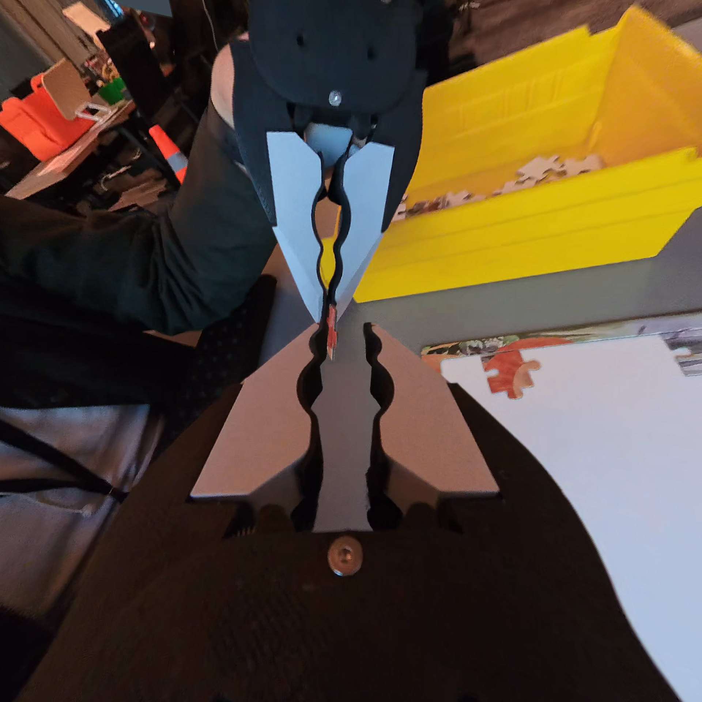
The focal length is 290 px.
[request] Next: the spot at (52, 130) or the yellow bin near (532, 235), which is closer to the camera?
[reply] the yellow bin near (532, 235)
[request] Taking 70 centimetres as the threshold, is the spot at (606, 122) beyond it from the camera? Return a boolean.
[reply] false
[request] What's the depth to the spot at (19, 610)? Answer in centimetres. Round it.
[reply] 24 centimetres
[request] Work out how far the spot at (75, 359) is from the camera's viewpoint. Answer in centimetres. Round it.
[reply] 30 centimetres
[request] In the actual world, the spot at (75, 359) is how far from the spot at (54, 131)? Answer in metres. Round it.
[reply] 2.77 metres
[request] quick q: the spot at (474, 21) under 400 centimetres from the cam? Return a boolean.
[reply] true
